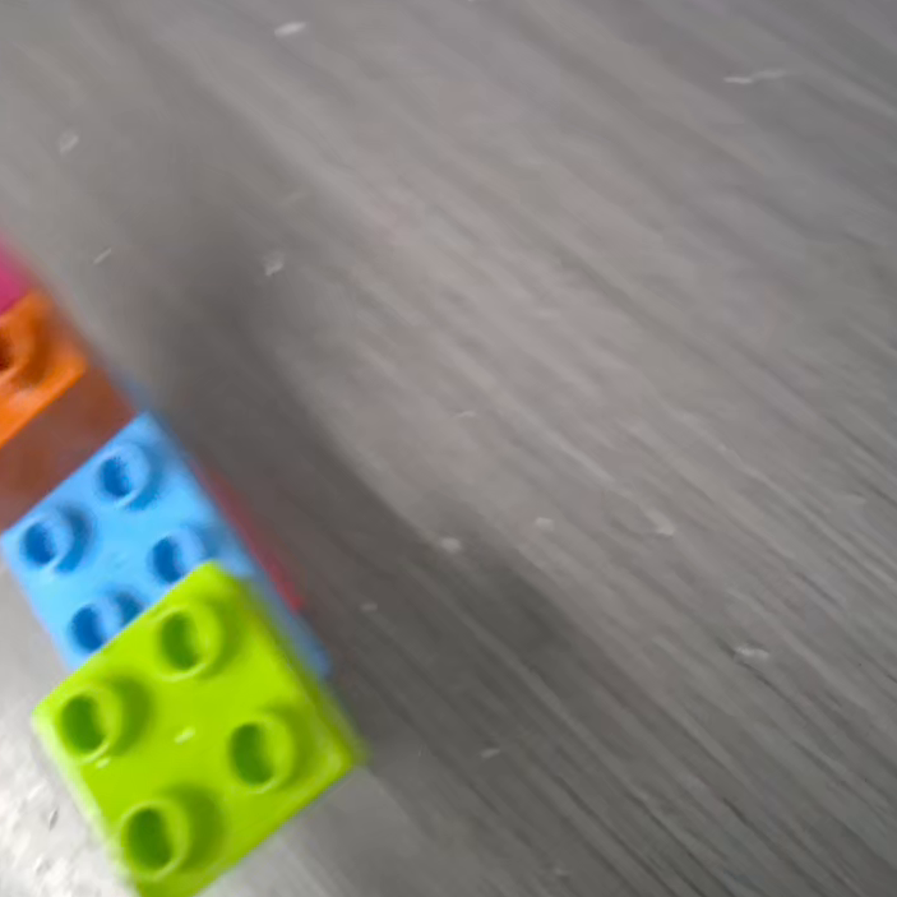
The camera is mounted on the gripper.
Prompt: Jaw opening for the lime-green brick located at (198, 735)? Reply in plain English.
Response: Somewhere near 3.1 cm.

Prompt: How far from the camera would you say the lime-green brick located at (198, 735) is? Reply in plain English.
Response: Maybe 10.6 cm.

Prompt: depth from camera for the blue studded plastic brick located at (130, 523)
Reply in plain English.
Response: Maybe 13.5 cm.

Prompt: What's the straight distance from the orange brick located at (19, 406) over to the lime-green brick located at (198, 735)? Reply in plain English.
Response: Straight line: 5.3 cm.

